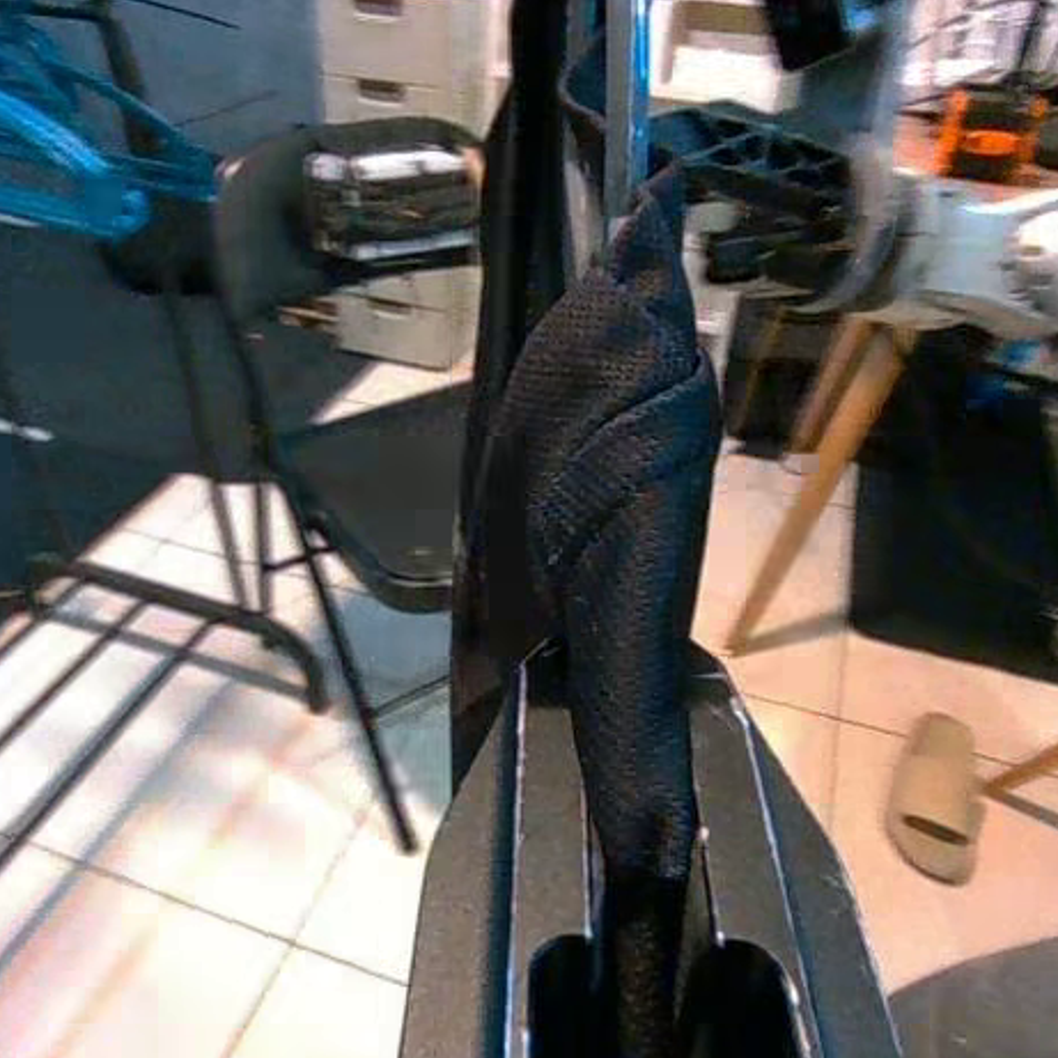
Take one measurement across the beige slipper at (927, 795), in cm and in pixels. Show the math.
Physical span ≈ 10.7 cm
Opposite edges: (893, 789), (981, 805)
Span in pixels = √((981 − 893)² + (805 − 789)²) = 89 px
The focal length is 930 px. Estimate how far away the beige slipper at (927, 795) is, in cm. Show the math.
Distance = focal length × physical span / span in pixels = 930 × 10.7 / 89 = 111.8 cm
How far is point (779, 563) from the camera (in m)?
1.267
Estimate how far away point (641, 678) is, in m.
0.076
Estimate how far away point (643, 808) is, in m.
0.073
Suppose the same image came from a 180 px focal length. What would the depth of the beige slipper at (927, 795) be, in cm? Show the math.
Distance = focal length × physical span / span in pixels = 180 × 10.7 / 89 = 21.6 cm
